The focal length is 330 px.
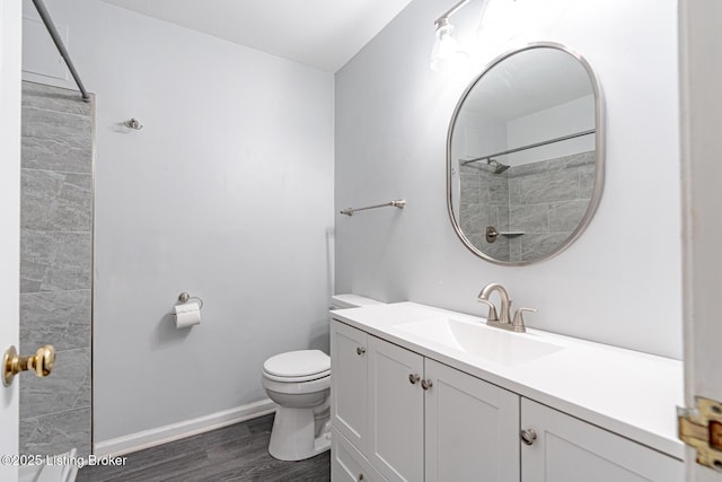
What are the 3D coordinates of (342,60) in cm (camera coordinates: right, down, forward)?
(-14, -132, 239)

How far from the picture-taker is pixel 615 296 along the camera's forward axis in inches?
40.1

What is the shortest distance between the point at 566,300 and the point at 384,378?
27.6 inches

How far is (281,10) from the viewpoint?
1892mm

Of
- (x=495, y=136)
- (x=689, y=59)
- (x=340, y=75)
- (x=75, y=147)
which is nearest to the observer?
(x=689, y=59)

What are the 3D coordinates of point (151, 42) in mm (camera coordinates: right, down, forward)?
(-1238, -1175, 1929)

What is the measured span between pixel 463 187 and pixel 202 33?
191 cm

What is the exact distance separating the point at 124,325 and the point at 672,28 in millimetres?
2626

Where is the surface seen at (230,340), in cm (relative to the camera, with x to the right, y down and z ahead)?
(-86, 66, 215)

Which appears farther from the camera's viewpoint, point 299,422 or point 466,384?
point 299,422

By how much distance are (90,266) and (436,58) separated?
2063mm

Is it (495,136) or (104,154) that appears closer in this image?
(495,136)

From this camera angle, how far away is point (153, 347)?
6.34 feet

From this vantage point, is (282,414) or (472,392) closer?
(472,392)

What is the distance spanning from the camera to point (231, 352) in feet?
7.07

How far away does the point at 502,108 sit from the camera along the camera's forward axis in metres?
1.37

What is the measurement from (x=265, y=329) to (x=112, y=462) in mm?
1021

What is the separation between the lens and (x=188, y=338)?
2.03m

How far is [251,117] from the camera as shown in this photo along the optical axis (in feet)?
7.34

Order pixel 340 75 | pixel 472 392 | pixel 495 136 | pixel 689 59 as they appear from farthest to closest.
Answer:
pixel 340 75, pixel 495 136, pixel 472 392, pixel 689 59

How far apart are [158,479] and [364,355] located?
1.30 meters

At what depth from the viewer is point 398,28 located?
6.26 feet

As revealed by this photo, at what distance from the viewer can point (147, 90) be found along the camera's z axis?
6.28 feet
